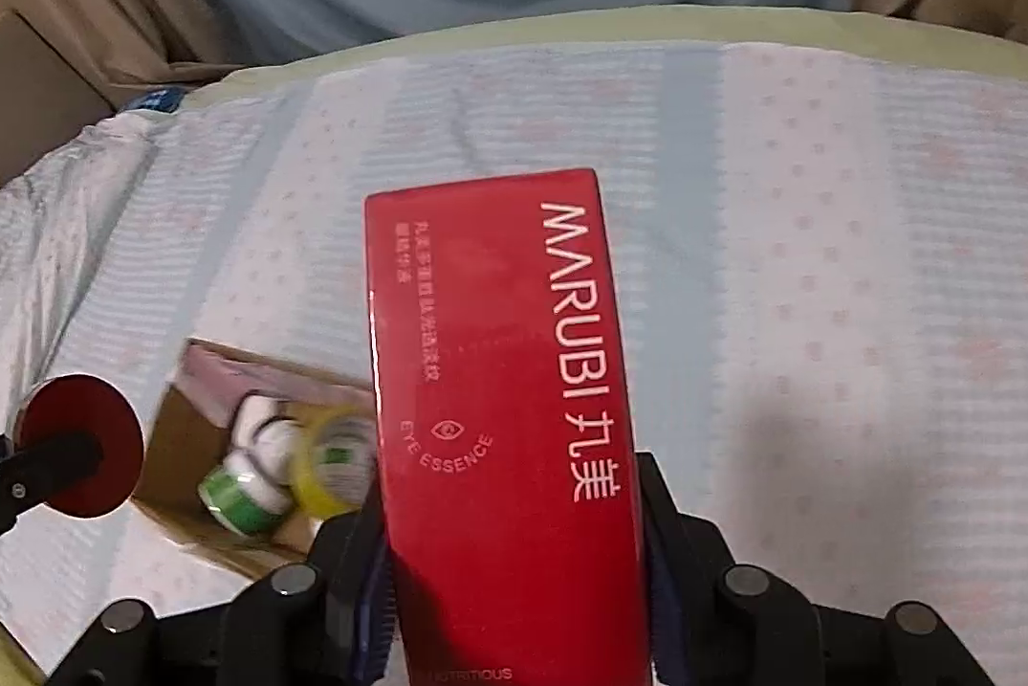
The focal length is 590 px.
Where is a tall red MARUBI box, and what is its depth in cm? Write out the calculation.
Location: (507, 431)
Edges: (381, 486), (635, 459)
Span in the image = sqrt((635 - 381)^2 + (486 - 459)^2) = 255 px
Physical span: about 4.1 cm
Distance from the camera = focal length * physical span / span in the image = 590 * 4.1 / 255 = 9.5 cm
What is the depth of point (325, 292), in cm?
62.8
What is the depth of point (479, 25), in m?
0.804
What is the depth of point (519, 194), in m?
0.095
